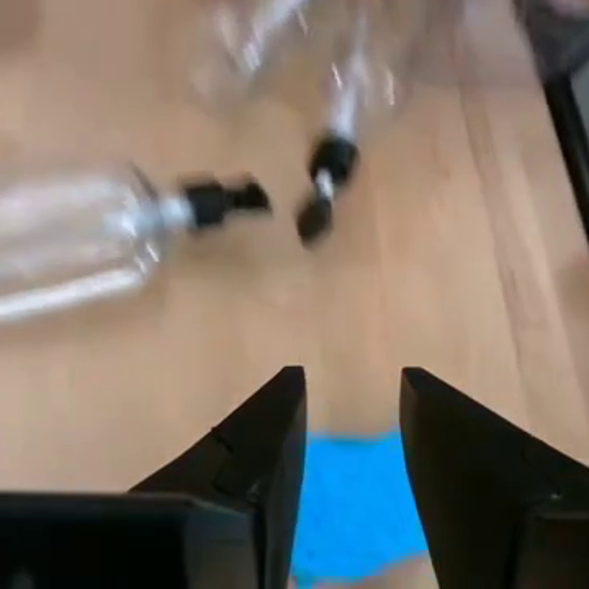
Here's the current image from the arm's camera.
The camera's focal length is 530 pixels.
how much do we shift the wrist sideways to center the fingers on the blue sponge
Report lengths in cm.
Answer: right 2.8 cm
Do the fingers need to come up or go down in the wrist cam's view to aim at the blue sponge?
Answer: down
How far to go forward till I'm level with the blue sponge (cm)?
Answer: 13.6 cm
